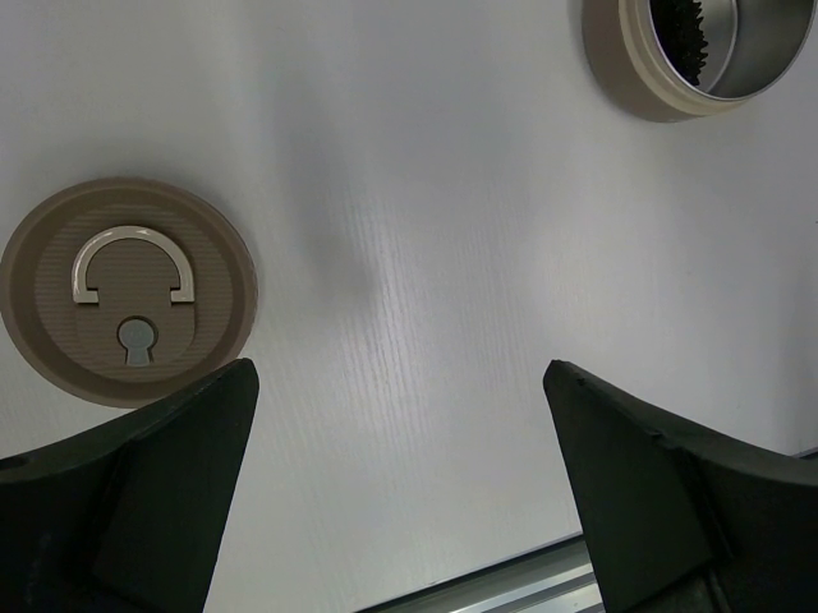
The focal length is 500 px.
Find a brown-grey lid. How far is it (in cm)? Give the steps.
Position in the image: (129, 293)
Opposite edges: (14, 343), (235, 232)
Apparent span = √((235 - 14)² + (343 - 232)²) = 247 px
True span ≈ 11.5 cm
Distance from the camera = focal length · true span / apparent span = 500 · 11.5 / 247 = 23.3 cm
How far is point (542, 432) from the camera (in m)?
0.336
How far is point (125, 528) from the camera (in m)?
0.081
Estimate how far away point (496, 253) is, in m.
0.306
